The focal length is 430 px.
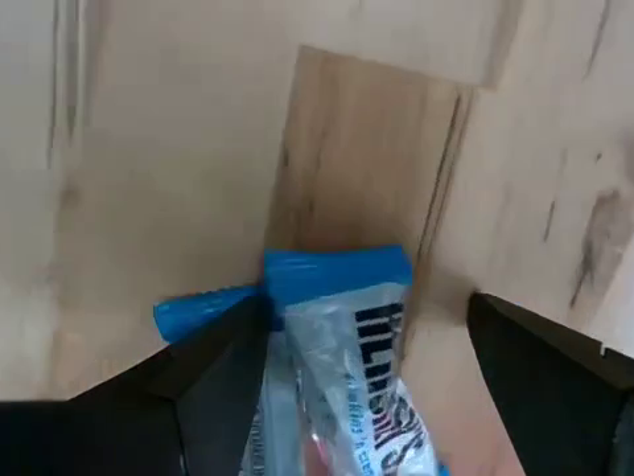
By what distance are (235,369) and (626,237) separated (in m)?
0.10

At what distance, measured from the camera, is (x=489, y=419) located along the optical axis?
119 mm

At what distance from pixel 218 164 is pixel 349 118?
0.03 meters

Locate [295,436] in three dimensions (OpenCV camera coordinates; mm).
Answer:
(-5, 49, 106)

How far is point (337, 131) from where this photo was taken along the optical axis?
9.4cm

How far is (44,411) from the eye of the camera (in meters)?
0.04

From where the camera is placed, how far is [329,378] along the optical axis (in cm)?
9.2

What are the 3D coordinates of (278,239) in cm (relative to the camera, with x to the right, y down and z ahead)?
(-0.9, 0.0, 10.3)

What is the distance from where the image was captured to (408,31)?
0.283 ft

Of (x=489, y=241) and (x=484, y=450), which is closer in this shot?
(x=489, y=241)

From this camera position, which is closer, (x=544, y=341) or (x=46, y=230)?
(x=544, y=341)

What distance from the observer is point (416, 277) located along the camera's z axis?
4.10 inches

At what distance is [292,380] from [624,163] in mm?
91

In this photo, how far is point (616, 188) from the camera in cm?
9.6

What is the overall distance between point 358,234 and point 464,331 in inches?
1.52

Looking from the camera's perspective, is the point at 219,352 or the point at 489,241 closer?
the point at 219,352

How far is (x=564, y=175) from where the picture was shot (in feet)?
0.31

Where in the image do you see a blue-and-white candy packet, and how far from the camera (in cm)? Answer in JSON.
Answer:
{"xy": [334, 286], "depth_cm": 9.1}
